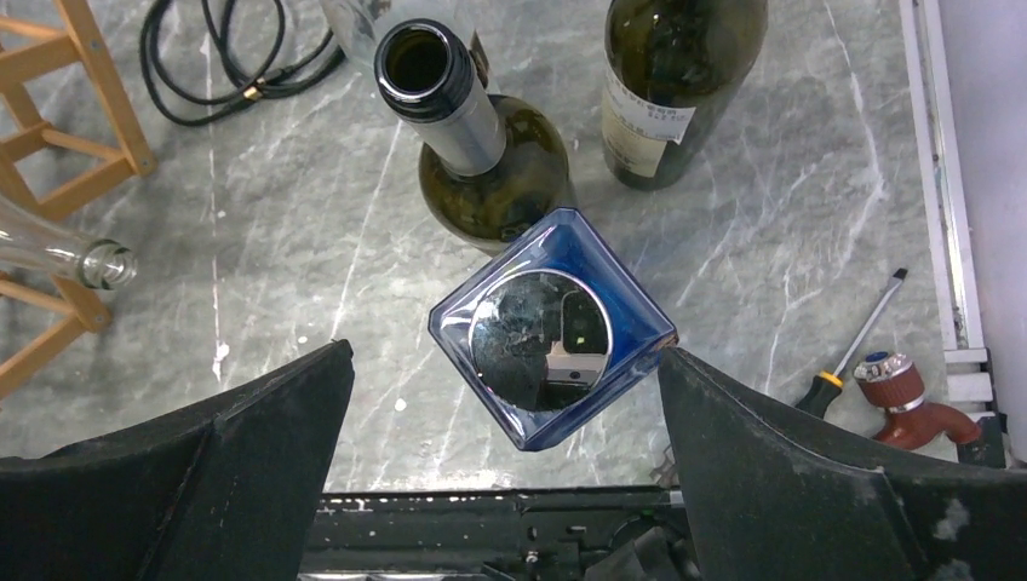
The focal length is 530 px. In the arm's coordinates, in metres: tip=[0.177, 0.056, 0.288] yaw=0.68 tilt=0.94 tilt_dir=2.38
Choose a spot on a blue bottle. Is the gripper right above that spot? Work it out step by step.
Blue bottle: pixel (550, 329)
Where the gripper would land: (502, 353)
Error right in the image ≈ 0.013 m
Error up in the image ≈ 0.007 m
Image right, in the arm's axes = (cos(yaw), sin(yaw)) = (cos(0.68), sin(0.68)) = (0.778, 0.629)
Image up, in the arm's axes = (-sin(yaw), cos(yaw)) = (-0.629, 0.778)
Move = error right × image right + error up × image up = 0.013 × (0.778, 0.629) + 0.007 × (-0.629, 0.778) = (0.006, 0.014) m
Goal = tip + move = (0.177, 0.056) + (0.006, 0.014) = (0.183, 0.070) m
Length of the move = √(0.006² + 0.014²) = 0.015 m
Lined up (within 0.02 m)? 0.015 < 0.02, so yes
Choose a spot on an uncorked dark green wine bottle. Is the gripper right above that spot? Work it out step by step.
Uncorked dark green wine bottle: pixel (682, 42)
Where the gripper would land: (502, 353)
Error right in the image ≈ 0.060 m
Error up in the image ≈ 0.130 m
Image right, in the arm's axes = (cos(yaw), sin(yaw)) = (cos(0.68), sin(0.68)) = (0.778, 0.629)
Image up, in the arm's axes = (-sin(yaw), cos(yaw)) = (-0.629, 0.778)
Move = error right × image right + error up × image up = 0.060 × (0.778, 0.629) + 0.130 × (-0.629, 0.778) = (-0.035, 0.139) m
Goal = tip + move = (0.177, 0.056) + (-0.035, 0.139) = (0.142, 0.195) m
Length of the move = √((-0.035)² + 0.139²) = 0.143 m
Lined up (within 0.02 m)? 0.143 ≥ 0.02, so no
